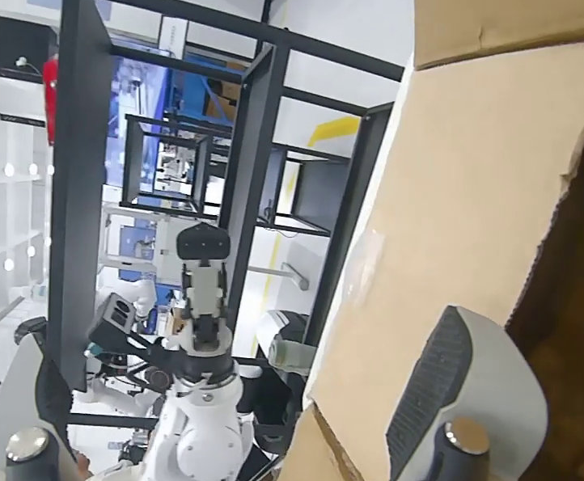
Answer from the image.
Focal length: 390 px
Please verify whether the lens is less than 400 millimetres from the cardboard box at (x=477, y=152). yes
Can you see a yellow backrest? no
